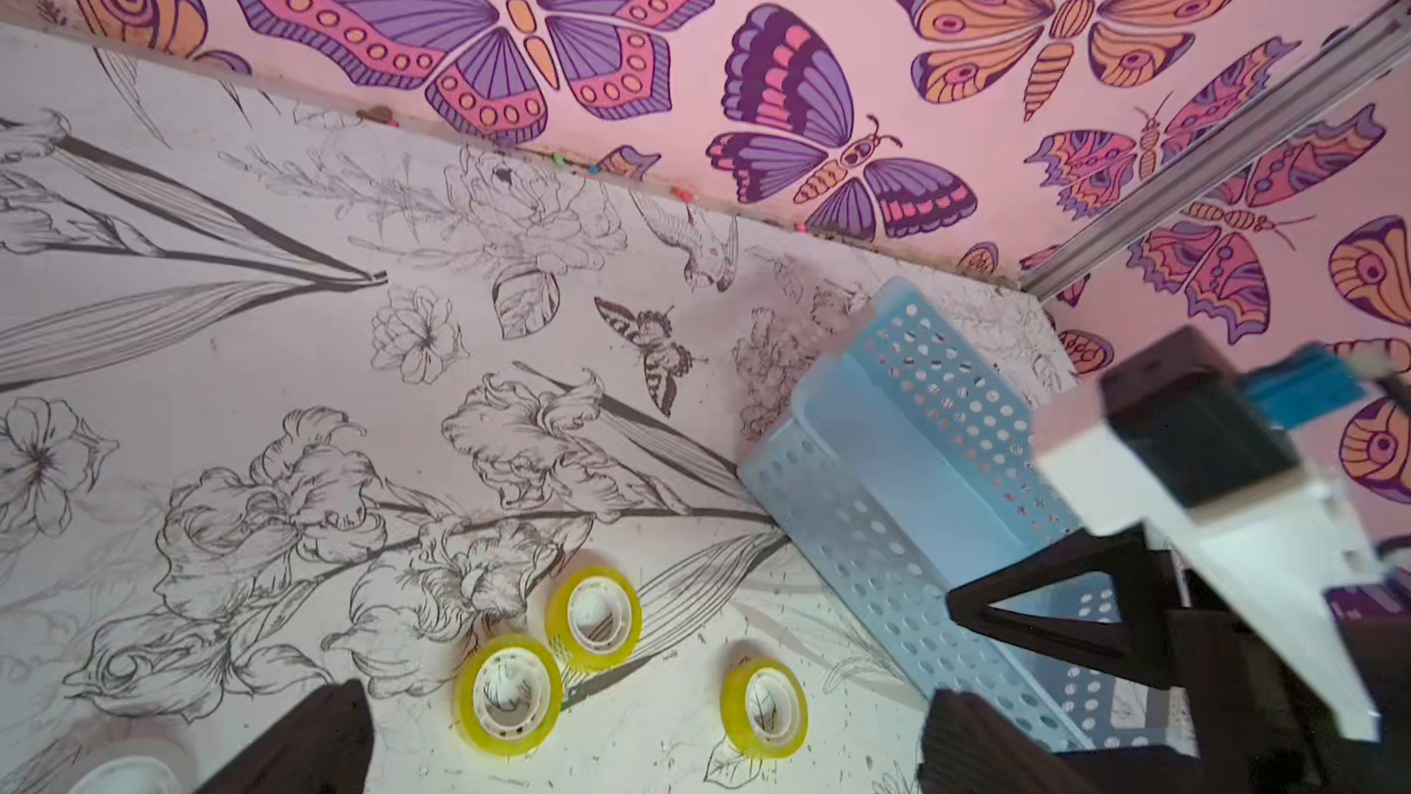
To get to the small yellow tape roll at [510, 676], must the blue basket at [895, 476] move right or left in the picture?

Left.

Compared with the blue basket at [895, 476], is the small yellow tape roll at [510, 676] down or up in the picture?

Down.

Looking at the small yellow tape roll at [510, 676], would the blue basket at [895, 476] have to come closer to the camera or go farther from it to end up there?

Closer.

Is the small yellow tape roll at [510, 676] skinnier than 90 mm? (Y/N)

Y.

